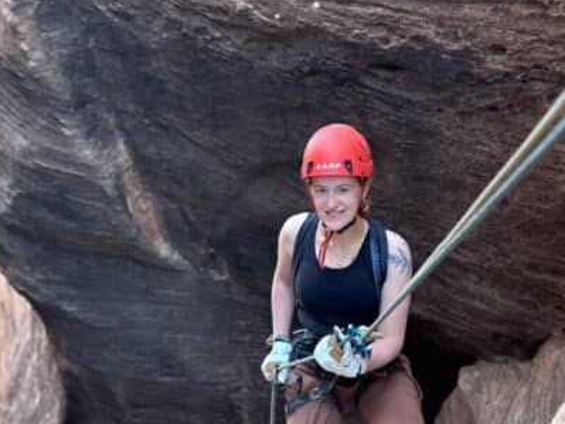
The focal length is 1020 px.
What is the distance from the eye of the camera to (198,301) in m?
6.30

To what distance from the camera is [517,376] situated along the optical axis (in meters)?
5.39

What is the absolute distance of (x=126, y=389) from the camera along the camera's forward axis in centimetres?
662

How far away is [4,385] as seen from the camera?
8967 mm

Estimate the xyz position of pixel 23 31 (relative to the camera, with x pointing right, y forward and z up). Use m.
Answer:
(-1.35, 5.42, 0.94)

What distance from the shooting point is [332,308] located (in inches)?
162

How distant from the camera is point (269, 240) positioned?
595 centimetres

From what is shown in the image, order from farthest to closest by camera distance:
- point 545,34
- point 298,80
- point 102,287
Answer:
point 102,287 > point 298,80 > point 545,34

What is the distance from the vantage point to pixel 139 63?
5487 millimetres

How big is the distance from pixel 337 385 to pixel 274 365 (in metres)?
0.32

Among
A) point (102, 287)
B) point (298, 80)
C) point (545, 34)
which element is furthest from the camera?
point (102, 287)

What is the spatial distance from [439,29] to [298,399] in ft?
5.64

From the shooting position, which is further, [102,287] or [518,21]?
[102,287]

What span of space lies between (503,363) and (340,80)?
183cm

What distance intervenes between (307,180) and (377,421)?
1.03 metres

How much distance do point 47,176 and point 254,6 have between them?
179 cm

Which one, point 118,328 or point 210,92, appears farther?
point 118,328

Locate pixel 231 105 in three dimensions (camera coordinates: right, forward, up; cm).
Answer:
(-27, 539, 56)

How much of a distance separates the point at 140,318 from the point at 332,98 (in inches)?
83.3

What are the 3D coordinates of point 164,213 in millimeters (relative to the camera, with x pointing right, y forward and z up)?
(-692, 6073, -9)

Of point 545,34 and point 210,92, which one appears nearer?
point 545,34

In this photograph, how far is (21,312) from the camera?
29.2 ft

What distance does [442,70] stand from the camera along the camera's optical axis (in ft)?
15.0
